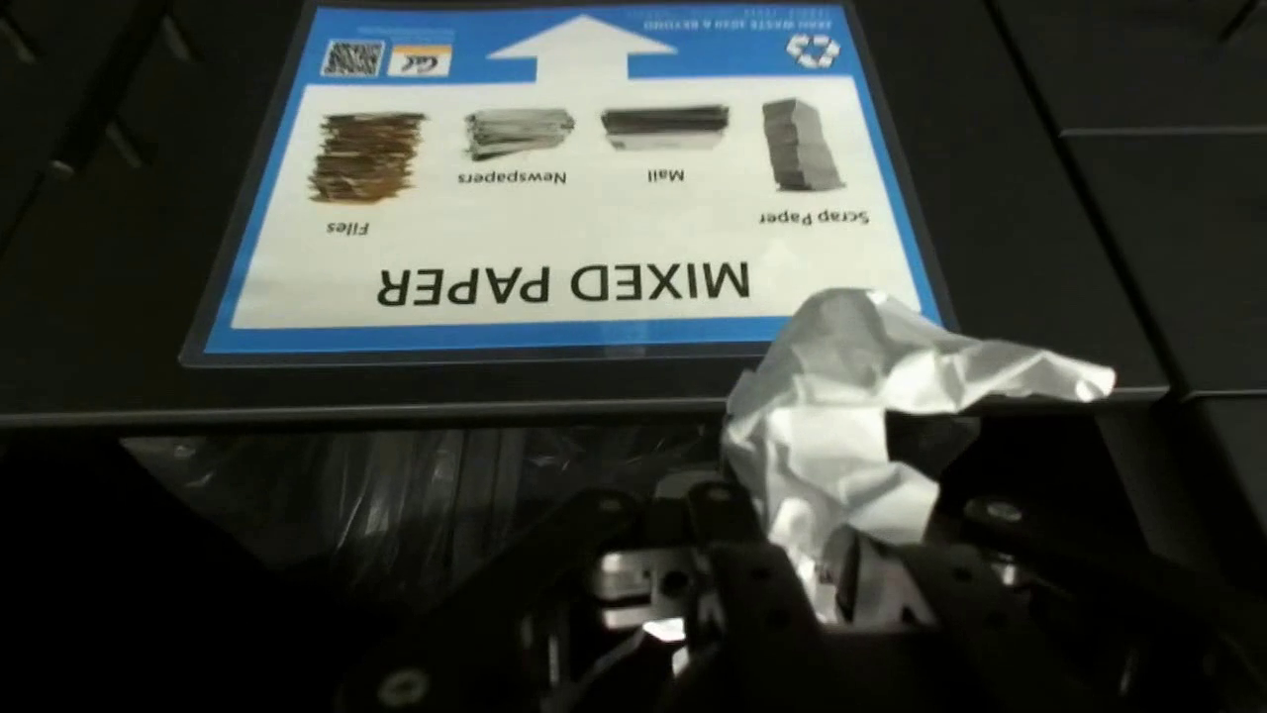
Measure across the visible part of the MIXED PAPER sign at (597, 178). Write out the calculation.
Physical size ≈ 29.6 cm
Edge pixels: (245, 184), (908, 173)
Size in pixels = √((908 - 245)² + (184 - 173)²) = 663 px
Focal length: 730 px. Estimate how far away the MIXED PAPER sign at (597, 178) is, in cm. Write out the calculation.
Distance = focal length · physical size / size in pixels = 730 · 29.6 / 663 = 32.6 cm
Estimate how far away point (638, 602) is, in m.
0.120
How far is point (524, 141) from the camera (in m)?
0.337
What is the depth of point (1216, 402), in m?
0.269
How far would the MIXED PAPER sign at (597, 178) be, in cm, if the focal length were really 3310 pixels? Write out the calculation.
Distance = focal length · physical size / size in pixels = 3310 · 29.6 / 663 = 147.8 cm
